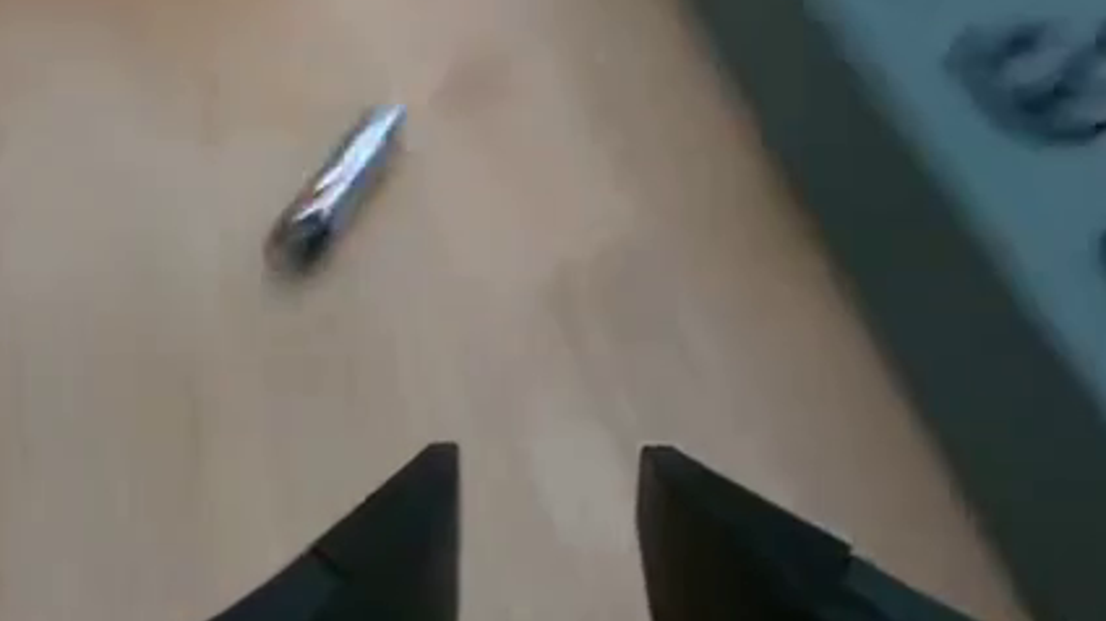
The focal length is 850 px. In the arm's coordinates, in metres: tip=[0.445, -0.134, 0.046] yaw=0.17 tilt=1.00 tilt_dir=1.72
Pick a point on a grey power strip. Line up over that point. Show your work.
Grey power strip: at (1000, 22)
Where the gripper would land: (527, 598)
Offset right in the picture ≈ 0.100 m
Offset up in the picture ≈ 0.107 m
Picture right, in the arm's axes = (cos(yaw), sin(yaw)) = (cos(0.17), sin(0.17)) = (0.986, 0.169)
Picture up, in the arm's axes = (-sin(yaw), cos(yaw)) = (-0.169, 0.986)
Move = offset right × picture right + offset up × picture up = 0.100 × (0.986, 0.169) + 0.107 × (-0.169, 0.986) = (0.081, 0.122) m
Target = tip + move = (0.445, -0.134) + (0.081, 0.122) = (0.526, -0.012) m
Distance to move = √(0.081² + 0.122²) = 0.146 m
Lined up before the move (within 0.02 m)? 0.146 ≥ 0.02, so no
